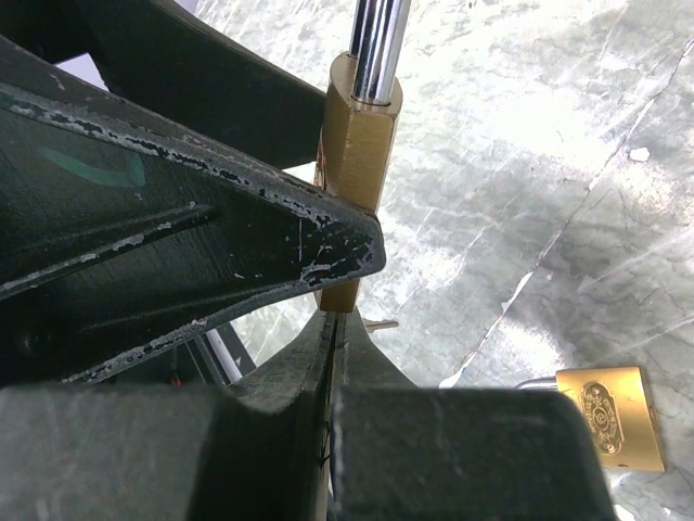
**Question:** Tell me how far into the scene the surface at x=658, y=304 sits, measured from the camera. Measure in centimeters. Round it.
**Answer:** 16

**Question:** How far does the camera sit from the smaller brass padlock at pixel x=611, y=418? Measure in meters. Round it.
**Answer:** 0.16

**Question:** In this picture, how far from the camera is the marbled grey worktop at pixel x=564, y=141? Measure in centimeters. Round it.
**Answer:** 19

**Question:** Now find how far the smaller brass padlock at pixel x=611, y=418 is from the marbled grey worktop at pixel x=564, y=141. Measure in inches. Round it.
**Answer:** 5

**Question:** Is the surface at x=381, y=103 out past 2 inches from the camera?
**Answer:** yes

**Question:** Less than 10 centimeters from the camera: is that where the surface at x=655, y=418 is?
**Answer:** no

